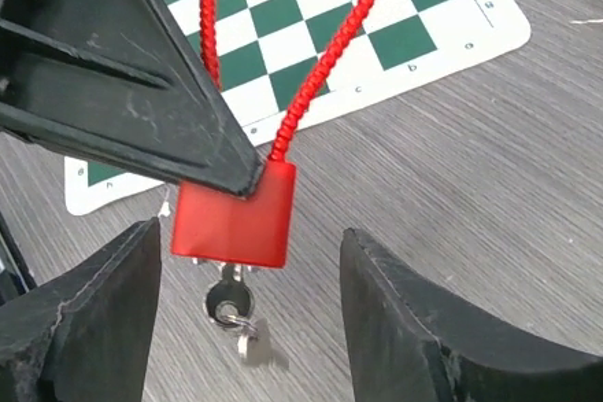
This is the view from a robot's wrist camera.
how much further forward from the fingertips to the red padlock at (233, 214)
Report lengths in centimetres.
1.4 cm.
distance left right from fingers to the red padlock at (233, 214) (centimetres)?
Left: 0.3 cm.
